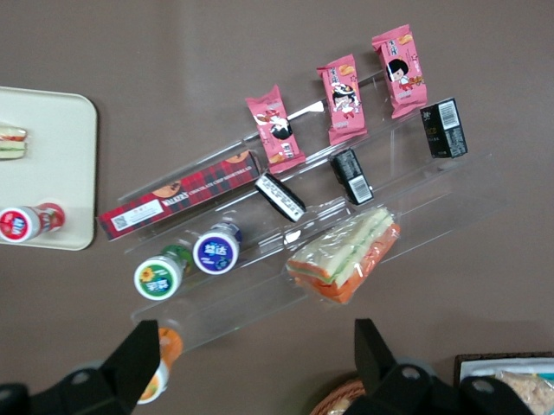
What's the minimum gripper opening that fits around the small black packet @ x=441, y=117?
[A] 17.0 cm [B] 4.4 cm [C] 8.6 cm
B
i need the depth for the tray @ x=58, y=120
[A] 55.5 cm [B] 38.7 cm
A
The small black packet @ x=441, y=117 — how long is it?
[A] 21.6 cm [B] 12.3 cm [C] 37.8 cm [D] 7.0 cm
D
